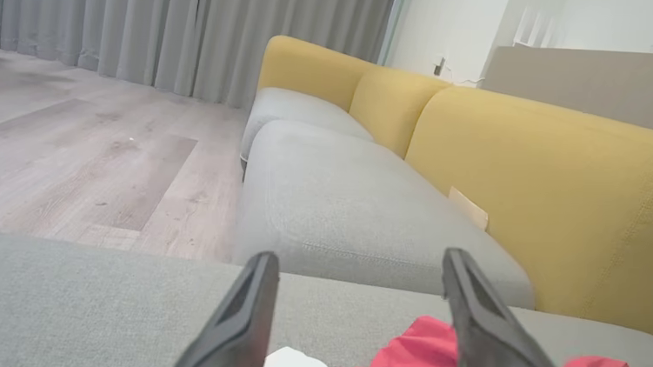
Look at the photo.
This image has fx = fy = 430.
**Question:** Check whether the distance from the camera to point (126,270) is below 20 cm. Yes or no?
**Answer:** no

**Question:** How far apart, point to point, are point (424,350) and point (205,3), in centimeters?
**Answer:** 371.7 cm

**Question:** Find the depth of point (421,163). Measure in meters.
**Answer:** 1.609 m

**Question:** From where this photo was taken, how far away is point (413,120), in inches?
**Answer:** 71.4 in

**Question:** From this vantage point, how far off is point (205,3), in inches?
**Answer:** 140.3 in

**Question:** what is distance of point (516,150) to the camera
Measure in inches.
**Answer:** 41.7 in

